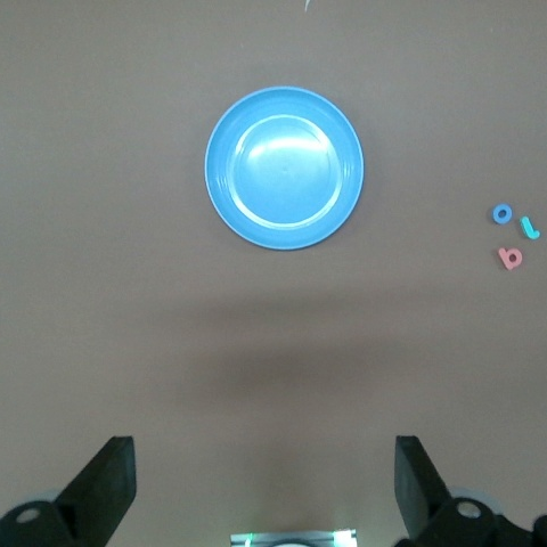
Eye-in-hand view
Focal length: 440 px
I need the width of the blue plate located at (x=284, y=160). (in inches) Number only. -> 7.7
